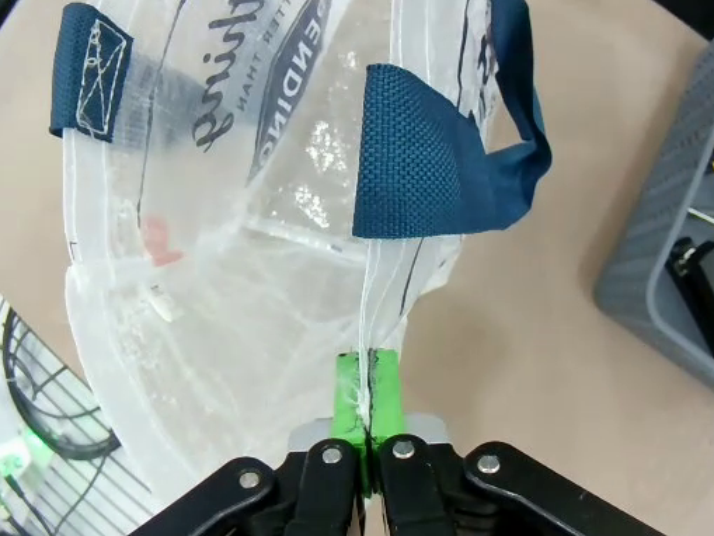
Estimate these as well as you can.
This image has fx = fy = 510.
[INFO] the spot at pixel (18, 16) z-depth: 46.6cm
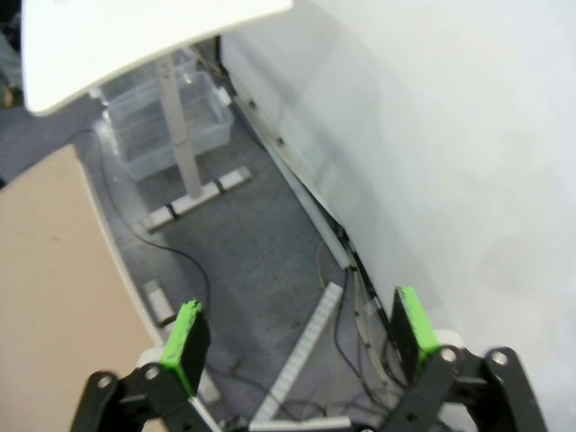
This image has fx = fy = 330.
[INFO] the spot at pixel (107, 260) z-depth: 36.9cm
